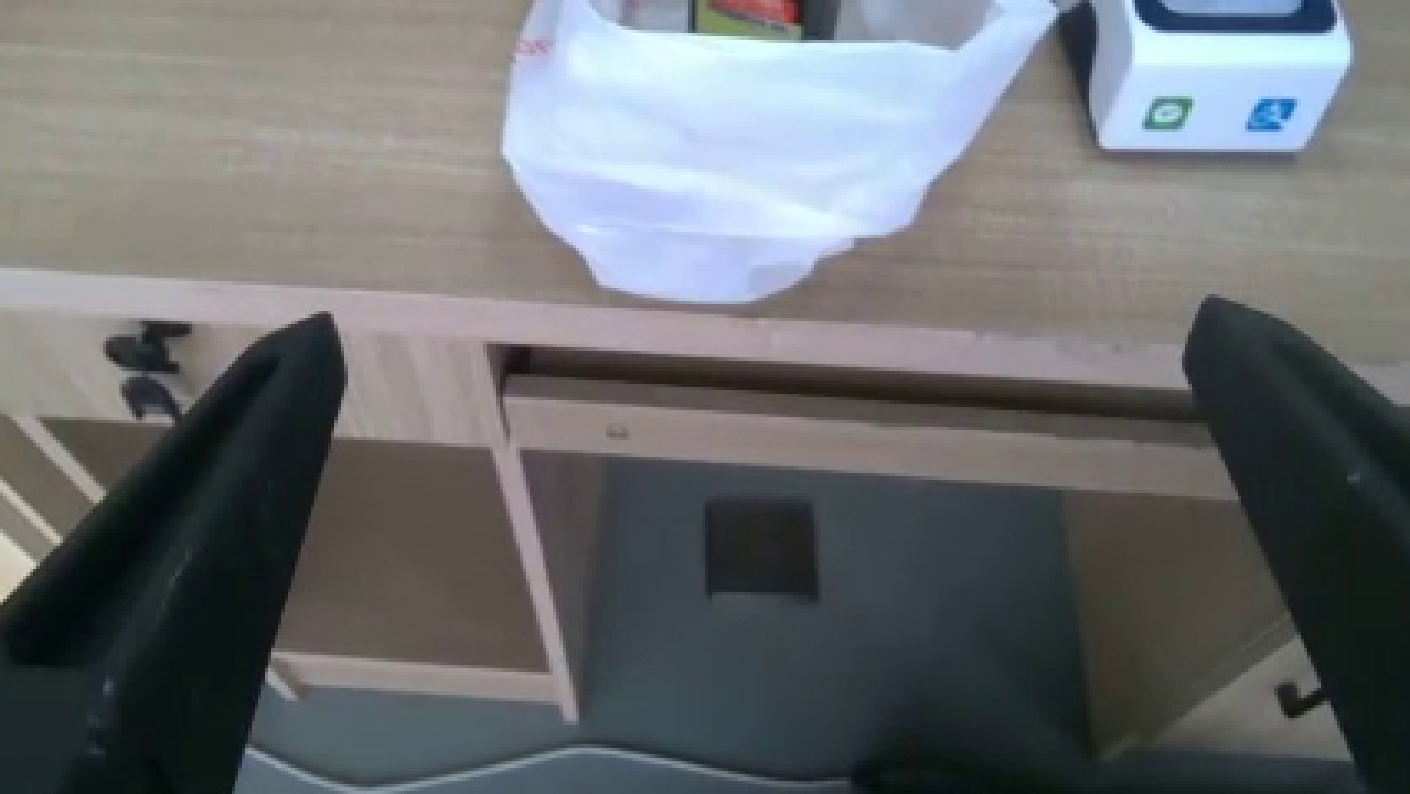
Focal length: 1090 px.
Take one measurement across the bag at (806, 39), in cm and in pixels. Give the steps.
True size ~ 19.3 cm
Edges: (521, 39), (1034, 39)
Size in the image = 1034 - 521 = 513 px
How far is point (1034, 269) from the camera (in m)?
0.44
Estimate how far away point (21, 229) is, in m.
0.44
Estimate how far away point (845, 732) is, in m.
1.03
